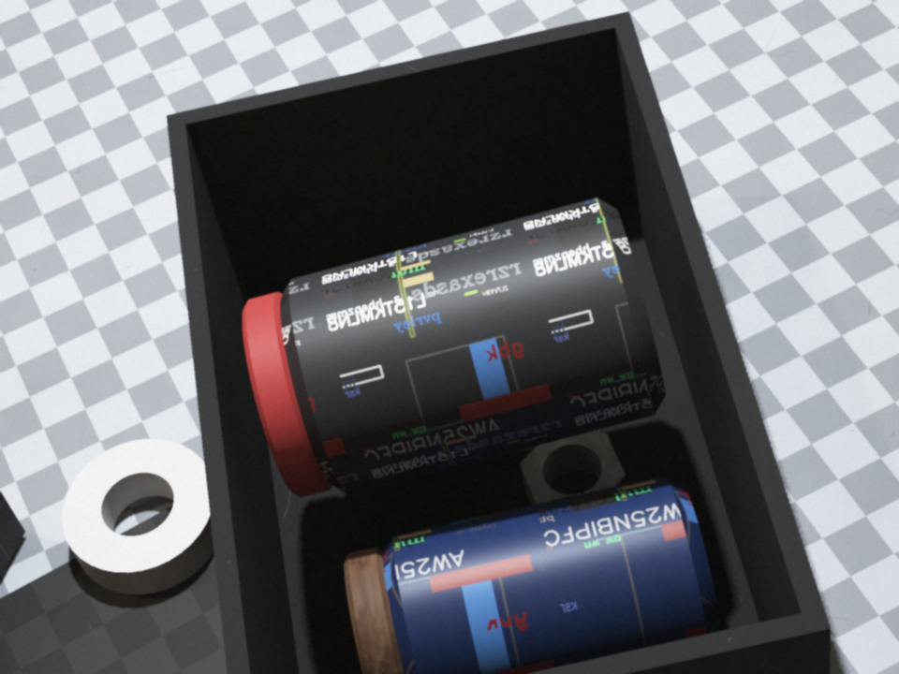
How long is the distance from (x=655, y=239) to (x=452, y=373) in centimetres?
17.1

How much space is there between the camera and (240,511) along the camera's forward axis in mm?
731

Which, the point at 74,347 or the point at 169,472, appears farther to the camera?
the point at 74,347

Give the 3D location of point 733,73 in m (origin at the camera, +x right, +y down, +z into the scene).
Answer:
(0.139, -0.129, 0.966)

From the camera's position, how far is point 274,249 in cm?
89.8

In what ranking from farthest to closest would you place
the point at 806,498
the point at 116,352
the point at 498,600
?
the point at 116,352 → the point at 806,498 → the point at 498,600

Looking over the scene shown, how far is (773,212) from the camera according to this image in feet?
2.987

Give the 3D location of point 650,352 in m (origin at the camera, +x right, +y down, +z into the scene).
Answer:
(0.073, 0.006, 0.718)

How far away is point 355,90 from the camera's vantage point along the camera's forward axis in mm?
828

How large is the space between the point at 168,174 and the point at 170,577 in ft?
0.781

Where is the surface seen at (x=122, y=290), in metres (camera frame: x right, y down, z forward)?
(-0.156, -0.022, 0.939)

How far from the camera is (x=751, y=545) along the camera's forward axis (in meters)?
0.750

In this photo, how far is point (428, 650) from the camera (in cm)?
72.3

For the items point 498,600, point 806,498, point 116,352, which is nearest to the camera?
point 498,600

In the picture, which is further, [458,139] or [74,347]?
[74,347]

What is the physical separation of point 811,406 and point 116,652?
0.312 metres

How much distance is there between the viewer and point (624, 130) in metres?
0.875

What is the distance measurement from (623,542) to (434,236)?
231 millimetres

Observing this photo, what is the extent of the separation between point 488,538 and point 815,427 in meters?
0.177

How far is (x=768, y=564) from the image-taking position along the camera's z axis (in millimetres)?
711

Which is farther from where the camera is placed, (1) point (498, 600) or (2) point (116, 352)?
(2) point (116, 352)

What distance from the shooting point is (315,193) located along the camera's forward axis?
0.873 meters

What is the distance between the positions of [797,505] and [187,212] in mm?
278
